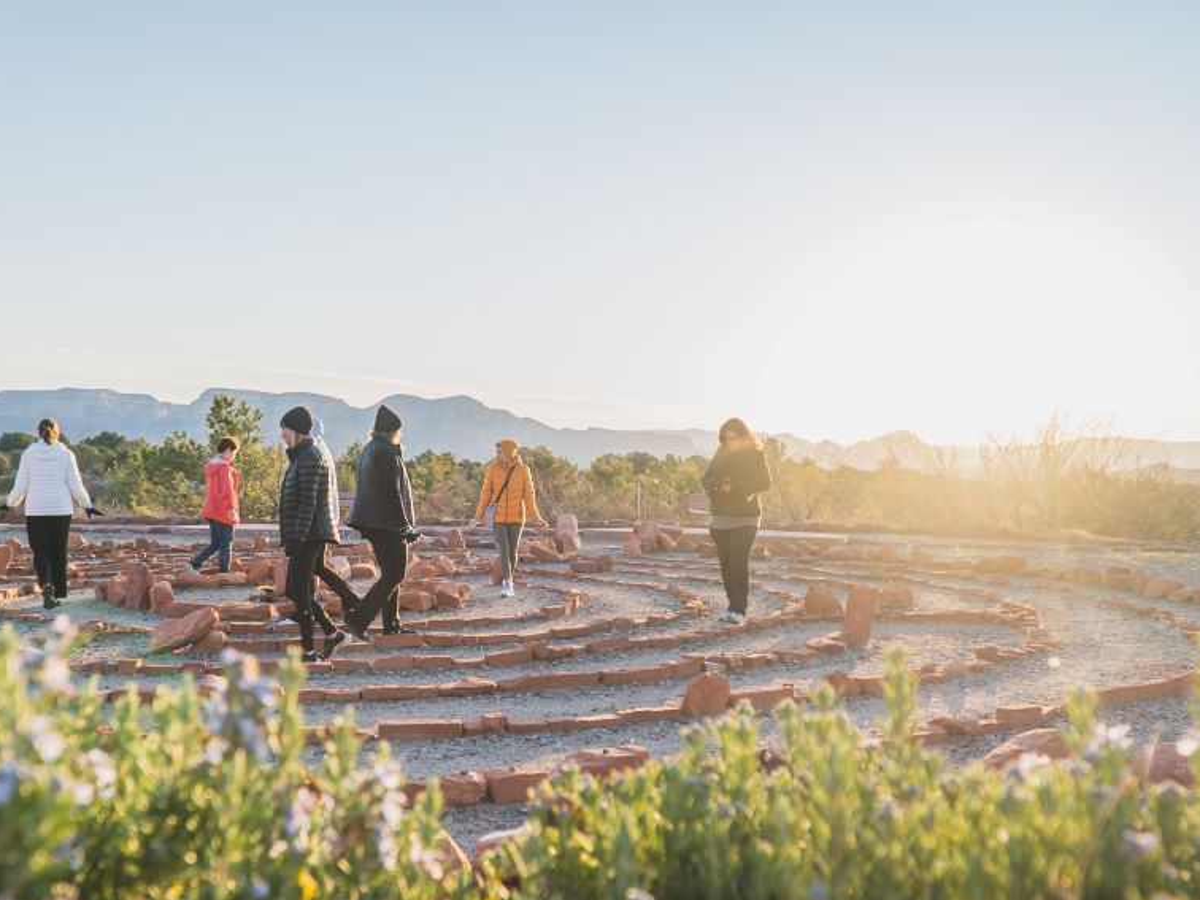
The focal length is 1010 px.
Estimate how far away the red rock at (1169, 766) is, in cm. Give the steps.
Edge pixels: (1148, 773), (1190, 773)
Actual span: about 20.4 cm
Apparent span = 1190 - 1148 = 42 px
Distance = focal length * actual span / apparent span = 1010 * 20.4 / 42 = 490.6 cm
